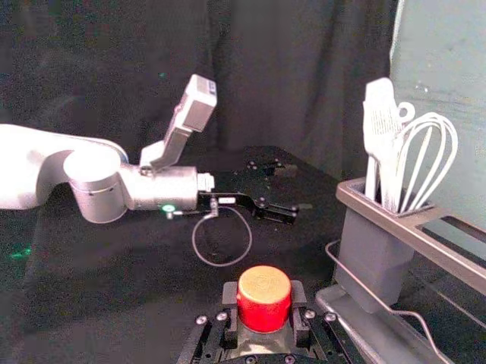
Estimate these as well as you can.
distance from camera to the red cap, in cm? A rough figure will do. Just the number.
13

